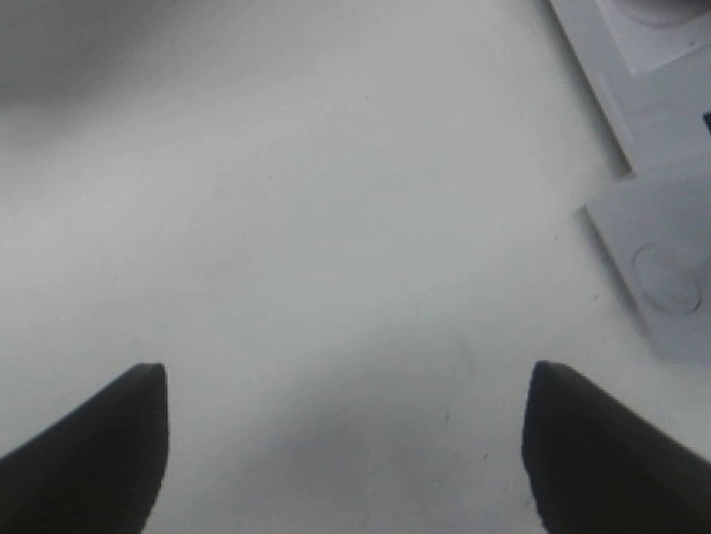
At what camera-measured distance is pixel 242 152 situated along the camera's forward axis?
29.5cm

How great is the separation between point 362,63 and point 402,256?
0.100 metres

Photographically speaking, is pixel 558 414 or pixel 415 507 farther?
pixel 415 507

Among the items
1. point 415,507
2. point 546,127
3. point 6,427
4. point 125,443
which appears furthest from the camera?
point 546,127

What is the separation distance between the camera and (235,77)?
297 millimetres

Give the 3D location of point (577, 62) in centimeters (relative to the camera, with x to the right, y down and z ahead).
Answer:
(12.1, -11.2, 33.9)

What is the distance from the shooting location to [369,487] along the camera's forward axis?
29.8cm

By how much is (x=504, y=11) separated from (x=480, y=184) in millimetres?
96

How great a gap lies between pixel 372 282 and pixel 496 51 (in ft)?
0.466

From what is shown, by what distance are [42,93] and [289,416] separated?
18.4 cm

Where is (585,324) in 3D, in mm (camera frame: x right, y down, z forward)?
(121, 30, 331)

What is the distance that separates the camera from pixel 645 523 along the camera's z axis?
0.082 metres

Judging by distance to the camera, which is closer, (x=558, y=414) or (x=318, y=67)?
(x=558, y=414)

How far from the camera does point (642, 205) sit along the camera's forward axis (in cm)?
27.5

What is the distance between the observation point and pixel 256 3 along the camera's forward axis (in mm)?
301

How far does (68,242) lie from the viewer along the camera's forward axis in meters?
0.275

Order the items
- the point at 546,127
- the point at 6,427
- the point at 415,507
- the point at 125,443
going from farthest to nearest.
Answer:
the point at 546,127, the point at 415,507, the point at 6,427, the point at 125,443

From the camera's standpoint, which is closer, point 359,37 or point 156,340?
point 156,340

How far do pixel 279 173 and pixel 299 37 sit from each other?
0.227ft

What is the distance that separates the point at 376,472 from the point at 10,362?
0.170 m

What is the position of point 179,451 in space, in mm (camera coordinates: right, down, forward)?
(-78, 82, 280)

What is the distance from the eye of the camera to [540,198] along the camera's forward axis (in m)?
0.330

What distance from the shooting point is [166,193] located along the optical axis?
11.25 inches
